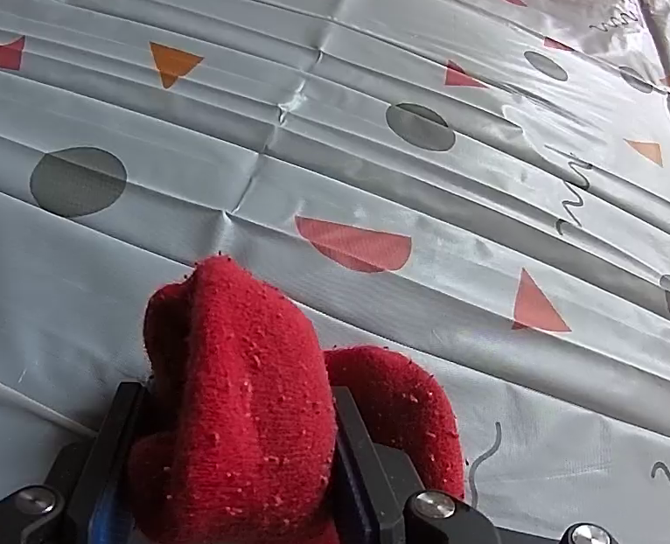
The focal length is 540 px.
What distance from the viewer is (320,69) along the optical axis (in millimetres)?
223

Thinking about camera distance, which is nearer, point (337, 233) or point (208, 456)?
point (208, 456)

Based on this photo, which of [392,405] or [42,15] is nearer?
[392,405]

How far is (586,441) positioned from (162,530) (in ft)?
0.413

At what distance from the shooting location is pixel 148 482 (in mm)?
84

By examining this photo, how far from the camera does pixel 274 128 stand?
0.623 feet

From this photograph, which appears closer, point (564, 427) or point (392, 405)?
point (392, 405)

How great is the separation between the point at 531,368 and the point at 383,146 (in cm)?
9.7

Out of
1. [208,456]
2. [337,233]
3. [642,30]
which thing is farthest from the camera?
[642,30]

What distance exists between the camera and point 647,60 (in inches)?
13.91

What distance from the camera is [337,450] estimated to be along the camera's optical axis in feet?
0.313

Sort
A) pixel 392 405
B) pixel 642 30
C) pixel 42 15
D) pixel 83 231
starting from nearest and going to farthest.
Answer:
pixel 392 405 → pixel 83 231 → pixel 42 15 → pixel 642 30

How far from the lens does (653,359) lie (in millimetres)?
175

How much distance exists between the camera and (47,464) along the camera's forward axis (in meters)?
0.101

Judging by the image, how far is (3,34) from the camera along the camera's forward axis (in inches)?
7.30

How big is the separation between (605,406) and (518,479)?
0.152 feet

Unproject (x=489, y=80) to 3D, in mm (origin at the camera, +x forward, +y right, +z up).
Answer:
(261, 83, 97)

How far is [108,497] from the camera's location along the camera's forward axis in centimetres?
7.6

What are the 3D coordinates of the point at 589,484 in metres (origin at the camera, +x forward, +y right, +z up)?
(0.138, 0.078, -0.061)

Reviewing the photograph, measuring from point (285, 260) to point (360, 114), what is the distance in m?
0.085

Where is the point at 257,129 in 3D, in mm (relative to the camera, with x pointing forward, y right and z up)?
(187, -27, 51)

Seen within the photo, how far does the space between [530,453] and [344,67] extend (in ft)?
0.570

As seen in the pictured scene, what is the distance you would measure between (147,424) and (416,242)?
0.107m
